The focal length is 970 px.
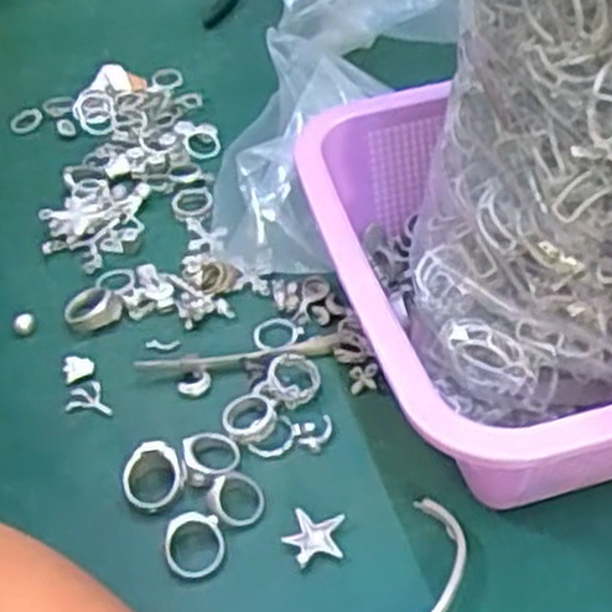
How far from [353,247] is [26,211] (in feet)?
0.792

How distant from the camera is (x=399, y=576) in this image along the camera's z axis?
14.72 inches

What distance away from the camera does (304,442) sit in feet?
1.382

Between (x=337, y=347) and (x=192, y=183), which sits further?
(x=192, y=183)

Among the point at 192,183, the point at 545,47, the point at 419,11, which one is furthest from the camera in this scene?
the point at 419,11

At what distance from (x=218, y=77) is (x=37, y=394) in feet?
0.943

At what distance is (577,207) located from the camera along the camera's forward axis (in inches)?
11.99

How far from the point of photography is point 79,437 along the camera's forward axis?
43.7 centimetres

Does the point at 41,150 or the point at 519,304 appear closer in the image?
the point at 519,304

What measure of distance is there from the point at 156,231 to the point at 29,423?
0.135m

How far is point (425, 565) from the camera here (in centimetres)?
37.6

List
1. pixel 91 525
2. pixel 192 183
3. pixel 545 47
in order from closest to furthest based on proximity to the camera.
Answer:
1. pixel 545 47
2. pixel 91 525
3. pixel 192 183

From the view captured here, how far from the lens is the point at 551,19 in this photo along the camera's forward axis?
283 millimetres

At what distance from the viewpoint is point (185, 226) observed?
1.737 feet

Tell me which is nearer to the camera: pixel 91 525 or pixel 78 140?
pixel 91 525

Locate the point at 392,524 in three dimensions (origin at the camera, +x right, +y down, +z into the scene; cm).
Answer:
(3.4, 8.7, 39.2)

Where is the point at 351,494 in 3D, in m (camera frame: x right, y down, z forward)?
(0.019, 0.077, 0.403)

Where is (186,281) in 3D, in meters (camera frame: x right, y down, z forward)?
(-0.061, -0.012, 0.493)

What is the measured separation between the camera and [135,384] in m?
0.451

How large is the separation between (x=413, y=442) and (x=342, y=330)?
0.067m

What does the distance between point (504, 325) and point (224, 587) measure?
14.6 cm

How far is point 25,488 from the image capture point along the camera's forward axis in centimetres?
42.4

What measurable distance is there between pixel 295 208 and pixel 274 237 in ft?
0.061
